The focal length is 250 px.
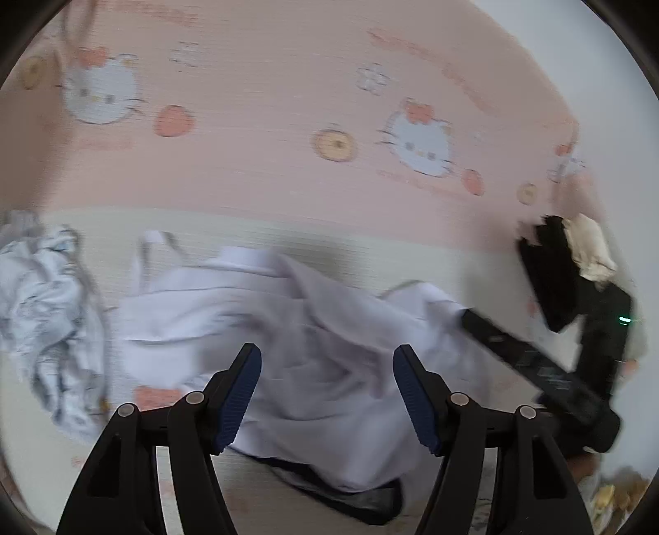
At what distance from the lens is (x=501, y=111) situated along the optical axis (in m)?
0.371

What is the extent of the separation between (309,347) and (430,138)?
1.484 ft

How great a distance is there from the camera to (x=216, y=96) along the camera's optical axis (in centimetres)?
29.7

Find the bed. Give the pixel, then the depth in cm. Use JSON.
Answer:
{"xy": [288, 82], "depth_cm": 30.5}

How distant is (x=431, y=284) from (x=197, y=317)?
265mm

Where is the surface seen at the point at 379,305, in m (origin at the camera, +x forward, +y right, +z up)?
(0.261, 0.056, -0.028)

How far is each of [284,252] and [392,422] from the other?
19.8 cm

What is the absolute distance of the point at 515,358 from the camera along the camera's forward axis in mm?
119

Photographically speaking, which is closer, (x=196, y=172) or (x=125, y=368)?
(x=125, y=368)

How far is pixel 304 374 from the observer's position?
20.5 centimetres

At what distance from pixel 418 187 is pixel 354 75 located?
0.228 metres

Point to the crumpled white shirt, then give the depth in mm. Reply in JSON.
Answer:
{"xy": [313, 329], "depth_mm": 225}

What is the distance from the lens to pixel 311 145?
0.353 m

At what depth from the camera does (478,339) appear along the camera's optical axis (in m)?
0.154

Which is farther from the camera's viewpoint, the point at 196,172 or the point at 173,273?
the point at 196,172

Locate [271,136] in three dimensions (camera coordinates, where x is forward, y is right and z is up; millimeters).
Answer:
(339, -84, 219)

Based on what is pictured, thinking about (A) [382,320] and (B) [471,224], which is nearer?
(A) [382,320]

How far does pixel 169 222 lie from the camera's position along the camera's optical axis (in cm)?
23.9

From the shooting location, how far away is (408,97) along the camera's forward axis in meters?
0.352
